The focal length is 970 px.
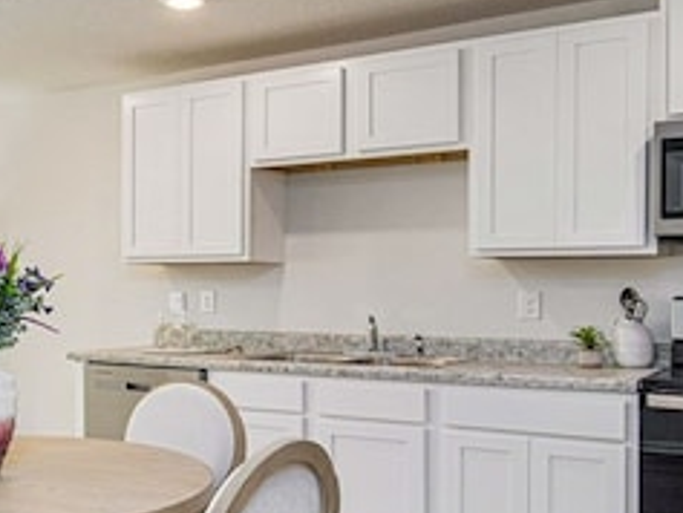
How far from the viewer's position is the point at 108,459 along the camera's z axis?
7.78 ft

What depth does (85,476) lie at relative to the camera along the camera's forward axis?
7.05 feet

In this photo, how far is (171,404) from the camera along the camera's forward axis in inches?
113

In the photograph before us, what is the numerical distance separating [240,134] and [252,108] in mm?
123

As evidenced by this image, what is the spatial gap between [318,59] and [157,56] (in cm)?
75

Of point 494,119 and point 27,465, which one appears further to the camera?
point 494,119

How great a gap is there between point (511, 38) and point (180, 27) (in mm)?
1322

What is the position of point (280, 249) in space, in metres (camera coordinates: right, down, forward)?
(-0.29, -0.03, 4.51)

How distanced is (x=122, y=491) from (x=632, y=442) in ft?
6.19

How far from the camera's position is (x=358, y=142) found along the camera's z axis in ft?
13.0

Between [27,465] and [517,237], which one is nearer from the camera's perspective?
[27,465]

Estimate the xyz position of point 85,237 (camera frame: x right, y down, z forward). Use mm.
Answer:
(-1402, -103, 5138)

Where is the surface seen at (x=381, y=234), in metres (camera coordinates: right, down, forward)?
(0.16, -0.09, 4.29)

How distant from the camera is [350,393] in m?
3.73

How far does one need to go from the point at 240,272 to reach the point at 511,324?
4.32ft

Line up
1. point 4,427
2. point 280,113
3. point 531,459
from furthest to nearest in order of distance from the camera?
1. point 280,113
2. point 531,459
3. point 4,427

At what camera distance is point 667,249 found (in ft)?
12.0

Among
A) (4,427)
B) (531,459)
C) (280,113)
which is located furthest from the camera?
(280,113)

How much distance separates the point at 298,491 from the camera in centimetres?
177

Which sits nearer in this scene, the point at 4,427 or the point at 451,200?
the point at 4,427

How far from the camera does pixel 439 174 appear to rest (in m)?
4.16

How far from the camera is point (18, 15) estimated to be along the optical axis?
371 centimetres

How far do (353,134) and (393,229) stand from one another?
50 cm
